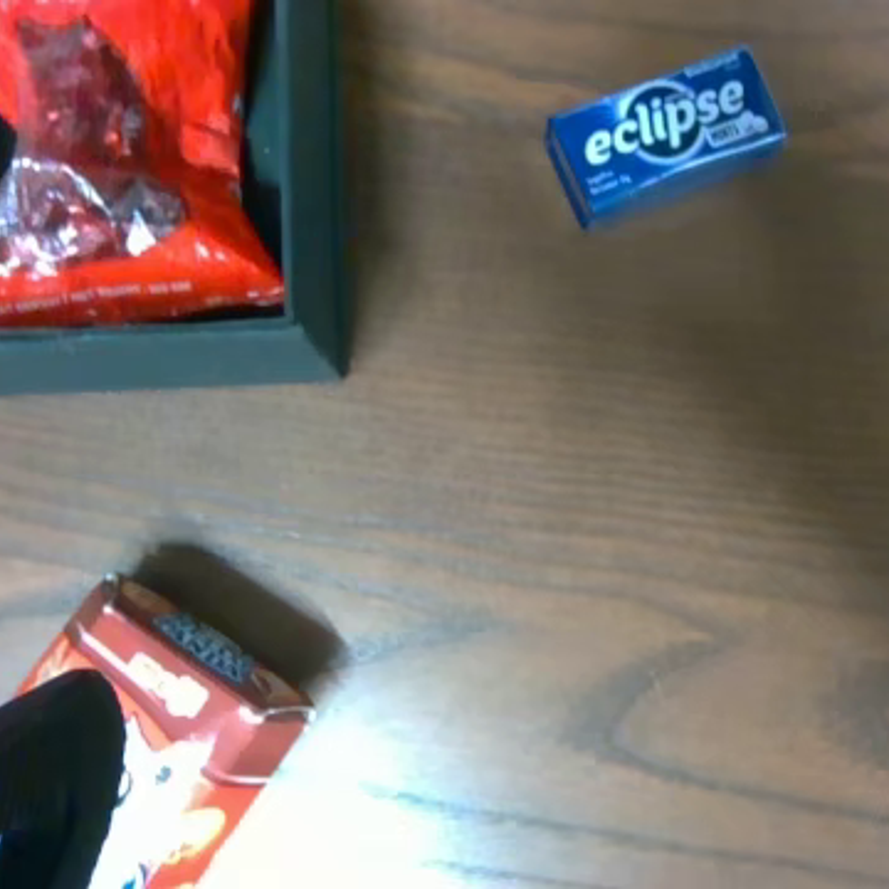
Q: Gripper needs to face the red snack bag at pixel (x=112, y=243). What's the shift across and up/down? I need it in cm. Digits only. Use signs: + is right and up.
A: [-11.6, +2.7]
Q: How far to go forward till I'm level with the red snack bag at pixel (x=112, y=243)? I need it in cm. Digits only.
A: 16.2
